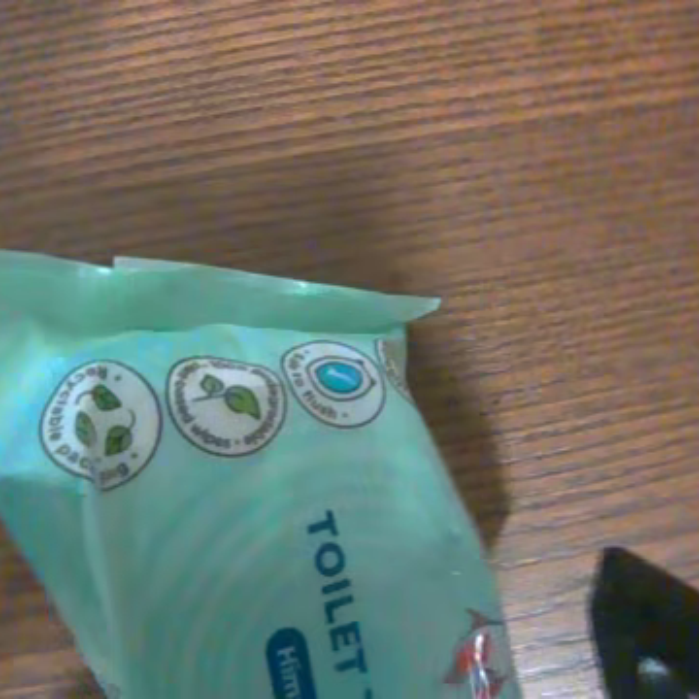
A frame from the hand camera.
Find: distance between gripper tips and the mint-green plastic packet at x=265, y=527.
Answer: Approximately 1.1 in.
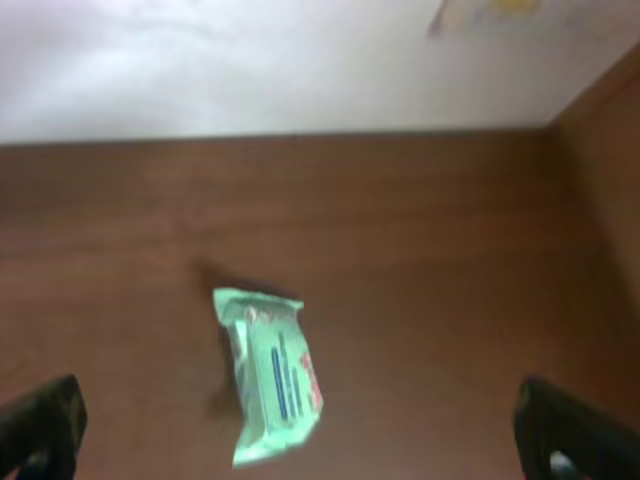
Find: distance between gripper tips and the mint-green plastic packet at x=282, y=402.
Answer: Approximately 9.0 in.
